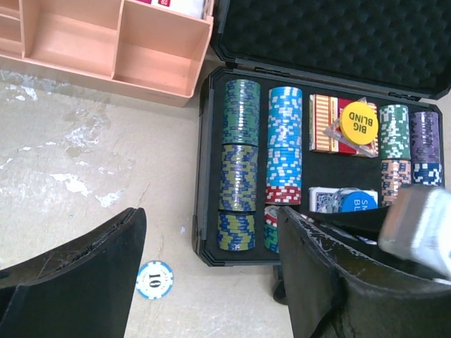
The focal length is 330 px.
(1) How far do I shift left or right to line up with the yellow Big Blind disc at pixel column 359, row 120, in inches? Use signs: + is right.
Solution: 6.2
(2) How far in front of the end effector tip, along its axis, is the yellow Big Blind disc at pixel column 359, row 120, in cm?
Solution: 20.0
